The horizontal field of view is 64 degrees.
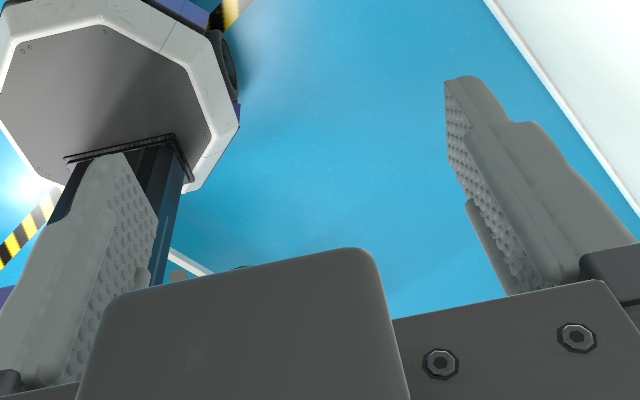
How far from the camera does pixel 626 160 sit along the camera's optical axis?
3.563ft

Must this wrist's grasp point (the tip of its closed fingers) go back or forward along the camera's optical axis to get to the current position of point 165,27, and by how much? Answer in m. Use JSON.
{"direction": "forward", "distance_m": 0.832}

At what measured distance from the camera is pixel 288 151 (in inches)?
56.50

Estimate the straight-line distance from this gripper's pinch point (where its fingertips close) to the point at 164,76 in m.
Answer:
0.93

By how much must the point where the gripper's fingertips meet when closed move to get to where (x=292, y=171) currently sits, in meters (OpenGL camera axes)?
(-0.070, 0.068, -1.321)

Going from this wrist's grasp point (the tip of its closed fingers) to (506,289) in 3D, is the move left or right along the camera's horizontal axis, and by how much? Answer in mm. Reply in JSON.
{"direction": "right", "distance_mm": 51}

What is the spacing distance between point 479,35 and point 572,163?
54.7 cm

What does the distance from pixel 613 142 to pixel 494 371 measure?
117.0 cm

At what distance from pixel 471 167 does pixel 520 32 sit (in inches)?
45.61

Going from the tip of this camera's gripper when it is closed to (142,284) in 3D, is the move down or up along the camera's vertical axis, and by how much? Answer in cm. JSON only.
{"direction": "down", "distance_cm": 3.7}

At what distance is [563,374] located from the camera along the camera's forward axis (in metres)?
0.06

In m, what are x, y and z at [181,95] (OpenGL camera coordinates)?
(-0.279, 0.211, -1.035)

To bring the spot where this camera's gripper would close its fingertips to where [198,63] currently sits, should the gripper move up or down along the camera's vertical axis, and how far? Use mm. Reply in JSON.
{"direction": "up", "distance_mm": 257}

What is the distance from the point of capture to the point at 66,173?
3.690 ft

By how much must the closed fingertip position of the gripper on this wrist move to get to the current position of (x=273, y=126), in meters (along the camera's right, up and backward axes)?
(-0.116, 0.184, -1.224)

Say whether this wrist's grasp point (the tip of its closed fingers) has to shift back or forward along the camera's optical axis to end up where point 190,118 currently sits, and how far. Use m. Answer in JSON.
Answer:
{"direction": "forward", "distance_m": 0.911}

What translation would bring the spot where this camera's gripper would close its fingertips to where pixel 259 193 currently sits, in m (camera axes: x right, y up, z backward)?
(-0.170, 0.005, -1.359)

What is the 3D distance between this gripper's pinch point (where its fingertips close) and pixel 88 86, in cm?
98.1

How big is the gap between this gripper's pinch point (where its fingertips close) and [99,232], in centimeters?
6.0

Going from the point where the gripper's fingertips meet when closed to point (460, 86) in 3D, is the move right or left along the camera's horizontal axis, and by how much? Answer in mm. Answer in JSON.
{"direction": "right", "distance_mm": 47}
